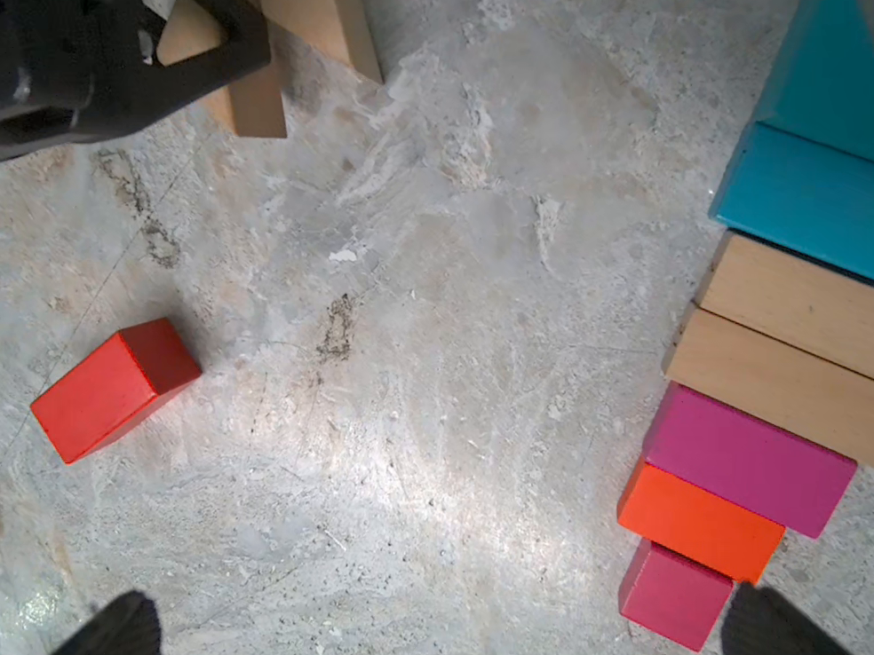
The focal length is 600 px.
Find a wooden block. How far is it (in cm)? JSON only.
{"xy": [793, 394], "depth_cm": 19.6}
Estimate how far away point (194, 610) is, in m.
0.280
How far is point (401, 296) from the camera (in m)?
0.236
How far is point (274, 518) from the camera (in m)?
0.263
